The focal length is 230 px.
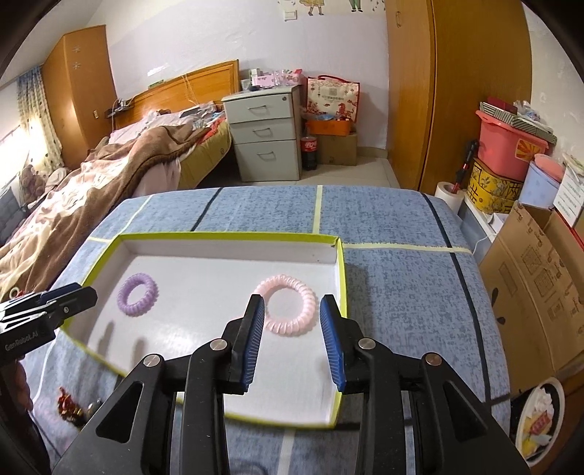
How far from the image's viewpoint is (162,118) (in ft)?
4.194

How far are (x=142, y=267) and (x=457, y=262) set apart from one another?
1.186 ft

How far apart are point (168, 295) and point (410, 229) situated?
0.273m

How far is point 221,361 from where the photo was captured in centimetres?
6.9

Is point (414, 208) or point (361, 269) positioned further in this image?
point (414, 208)

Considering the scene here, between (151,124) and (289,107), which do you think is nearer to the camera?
(289,107)

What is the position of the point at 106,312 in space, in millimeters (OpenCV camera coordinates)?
(-210, 77, 183)

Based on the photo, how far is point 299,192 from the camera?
304mm

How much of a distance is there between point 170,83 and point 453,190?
6.790 ft

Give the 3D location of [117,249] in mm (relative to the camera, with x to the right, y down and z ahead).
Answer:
(-228, 5, 233)

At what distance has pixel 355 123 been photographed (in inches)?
55.87

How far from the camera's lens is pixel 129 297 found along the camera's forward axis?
198 millimetres

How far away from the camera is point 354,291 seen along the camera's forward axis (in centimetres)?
18.9

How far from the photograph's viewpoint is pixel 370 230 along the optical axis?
0.788ft

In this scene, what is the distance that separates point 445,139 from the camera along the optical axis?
2.216 feet

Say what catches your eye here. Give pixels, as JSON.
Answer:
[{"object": "pink coil hair tie", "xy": [289, 310]}, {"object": "purple coil hair tie", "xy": [138, 294]}, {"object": "pink bin", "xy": [507, 143]}]

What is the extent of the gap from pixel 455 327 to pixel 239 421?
0.184 m

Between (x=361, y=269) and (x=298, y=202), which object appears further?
(x=298, y=202)
